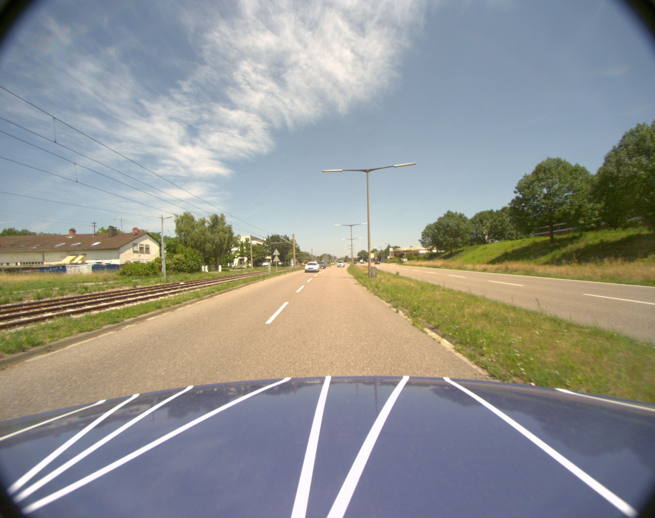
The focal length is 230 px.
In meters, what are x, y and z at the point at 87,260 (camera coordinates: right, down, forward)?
(-34.68, -0.18, 33.11)

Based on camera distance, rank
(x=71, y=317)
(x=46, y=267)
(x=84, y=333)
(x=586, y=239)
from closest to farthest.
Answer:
(x=84, y=333) < (x=71, y=317) < (x=586, y=239) < (x=46, y=267)

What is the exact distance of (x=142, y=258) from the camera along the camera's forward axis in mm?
37257

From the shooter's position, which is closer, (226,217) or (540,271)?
(540,271)

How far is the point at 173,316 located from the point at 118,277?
77.9ft

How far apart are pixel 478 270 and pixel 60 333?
2866cm

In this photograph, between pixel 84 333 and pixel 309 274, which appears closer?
pixel 84 333

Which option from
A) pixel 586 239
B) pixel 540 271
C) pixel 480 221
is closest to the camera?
pixel 540 271

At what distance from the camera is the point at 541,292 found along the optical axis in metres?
10.3

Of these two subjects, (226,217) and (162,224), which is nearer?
(162,224)

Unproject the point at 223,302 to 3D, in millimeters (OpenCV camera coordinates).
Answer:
(-4487, 1738, 9798)

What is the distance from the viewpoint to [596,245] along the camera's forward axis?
22404 millimetres

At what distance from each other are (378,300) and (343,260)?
59.1 m

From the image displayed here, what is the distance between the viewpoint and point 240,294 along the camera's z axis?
11.9 m

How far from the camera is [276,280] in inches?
771

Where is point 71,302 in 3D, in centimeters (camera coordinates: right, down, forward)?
(-1270, 203, 1135)

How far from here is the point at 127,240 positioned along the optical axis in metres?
35.1

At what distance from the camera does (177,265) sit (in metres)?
33.7

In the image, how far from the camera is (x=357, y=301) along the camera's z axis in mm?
9517

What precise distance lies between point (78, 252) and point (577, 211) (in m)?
63.2

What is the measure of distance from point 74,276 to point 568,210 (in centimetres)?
5498

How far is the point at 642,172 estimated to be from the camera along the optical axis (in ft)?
55.6

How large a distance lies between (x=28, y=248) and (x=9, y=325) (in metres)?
43.1
